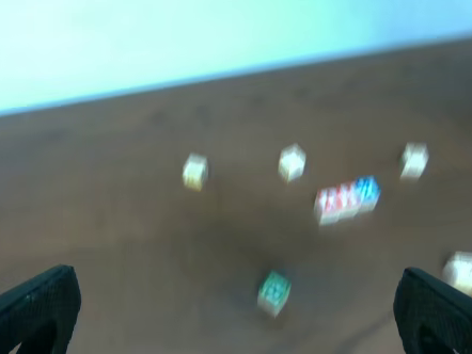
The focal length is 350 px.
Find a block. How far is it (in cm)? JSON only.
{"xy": [272, 294], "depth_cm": 42.4}
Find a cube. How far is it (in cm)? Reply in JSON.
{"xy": [462, 272], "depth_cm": 43.1}
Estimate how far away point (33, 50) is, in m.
0.65
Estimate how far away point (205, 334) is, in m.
0.43
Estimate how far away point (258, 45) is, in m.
0.74
